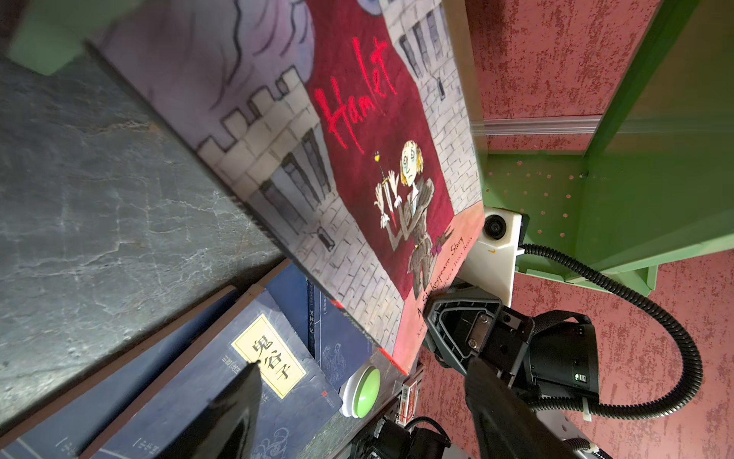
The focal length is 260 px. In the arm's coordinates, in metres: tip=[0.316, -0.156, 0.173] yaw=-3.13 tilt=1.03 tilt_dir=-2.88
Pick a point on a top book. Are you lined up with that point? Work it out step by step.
Top book: at (312, 98)
Spot straight below the gripper: (165, 273)
Offset right in the image: about 0.002 m
Offset up in the image: about 0.091 m
Image right, in the arm's axes = (cos(yaw), sin(yaw)) = (cos(-3.13), sin(-3.13)) = (-1.000, -0.012)
Image up, in the arm's axes = (-sin(yaw), cos(yaw)) = (0.012, -1.000)
Move = offset right * image right + offset up * image up = 0.002 * (-1.000, -0.012) + 0.091 * (0.012, -1.000) = (-0.001, -0.091) m
Goal = tip + move = (0.316, -0.156) + (-0.001, -0.091) = (0.315, -0.247) m
Length of the move = sqrt((-0.001)^2 + (-0.091)^2) = 0.091 m
Lined up (within 0.02 m)? 0.091 >= 0.02, so no
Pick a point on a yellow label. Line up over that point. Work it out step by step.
Yellow label: at (258, 345)
Spot straight below the gripper: (165, 273)
Offset right in the image: about 0.044 m
Offset up in the image: about -0.072 m
Image right, in the arm's axes = (cos(yaw), sin(yaw)) = (cos(-3.13), sin(-3.13)) = (-1.000, -0.012)
Image up, in the arm's axes = (-sin(yaw), cos(yaw)) = (0.012, -1.000)
Move = offset right * image right + offset up * image up = 0.044 * (-1.000, -0.012) + (-0.072) * (0.012, -1.000) = (-0.045, 0.071) m
Goal = tip + move = (0.316, -0.156) + (-0.045, 0.071) = (0.271, -0.085) m
Length of the move = sqrt((-0.045)^2 + 0.071^2) = 0.084 m
Already lined up (within 0.02 m)? 0.084 >= 0.02, so no
